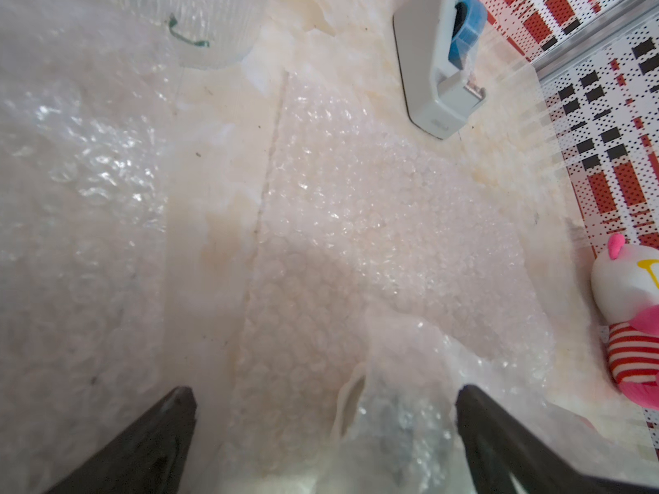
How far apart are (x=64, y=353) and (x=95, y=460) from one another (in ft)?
0.12

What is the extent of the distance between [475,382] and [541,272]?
0.26m

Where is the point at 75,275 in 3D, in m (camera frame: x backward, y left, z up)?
(-0.087, 0.082, -0.009)

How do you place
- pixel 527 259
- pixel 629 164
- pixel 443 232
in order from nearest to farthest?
1. pixel 443 232
2. pixel 527 259
3. pixel 629 164

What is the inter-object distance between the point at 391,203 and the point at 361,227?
3.6cm

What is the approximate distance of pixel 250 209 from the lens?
0.13 m

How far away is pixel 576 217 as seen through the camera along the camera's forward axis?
46.1cm

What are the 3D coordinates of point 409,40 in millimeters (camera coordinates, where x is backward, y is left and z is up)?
(-238, -68, 166)

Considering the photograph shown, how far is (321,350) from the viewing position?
132 millimetres

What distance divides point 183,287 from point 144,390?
34 mm

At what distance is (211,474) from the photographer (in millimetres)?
96

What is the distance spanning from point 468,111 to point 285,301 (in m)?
0.21

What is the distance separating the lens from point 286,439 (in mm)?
113

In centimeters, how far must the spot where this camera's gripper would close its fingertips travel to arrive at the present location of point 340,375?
4.2

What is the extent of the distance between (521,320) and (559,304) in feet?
0.35

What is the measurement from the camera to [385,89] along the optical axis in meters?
0.22

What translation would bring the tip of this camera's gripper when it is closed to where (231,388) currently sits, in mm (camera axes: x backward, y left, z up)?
(-11, 35, -2)

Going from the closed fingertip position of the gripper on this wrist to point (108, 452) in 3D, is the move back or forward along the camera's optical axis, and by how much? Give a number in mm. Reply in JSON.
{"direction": "back", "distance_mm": 32}

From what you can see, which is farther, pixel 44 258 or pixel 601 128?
pixel 601 128

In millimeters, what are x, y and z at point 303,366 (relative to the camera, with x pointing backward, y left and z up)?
(-125, 12, -51)

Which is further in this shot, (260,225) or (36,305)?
(260,225)

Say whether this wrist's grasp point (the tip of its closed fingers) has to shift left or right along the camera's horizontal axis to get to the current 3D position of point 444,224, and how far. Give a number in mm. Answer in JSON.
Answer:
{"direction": "right", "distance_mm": 93}

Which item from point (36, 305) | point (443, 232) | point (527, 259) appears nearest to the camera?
point (36, 305)

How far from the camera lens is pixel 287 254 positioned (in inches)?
5.30

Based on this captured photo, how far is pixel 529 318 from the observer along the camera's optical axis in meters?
0.27

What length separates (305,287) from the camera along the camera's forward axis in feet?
0.45

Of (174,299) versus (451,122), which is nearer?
(174,299)
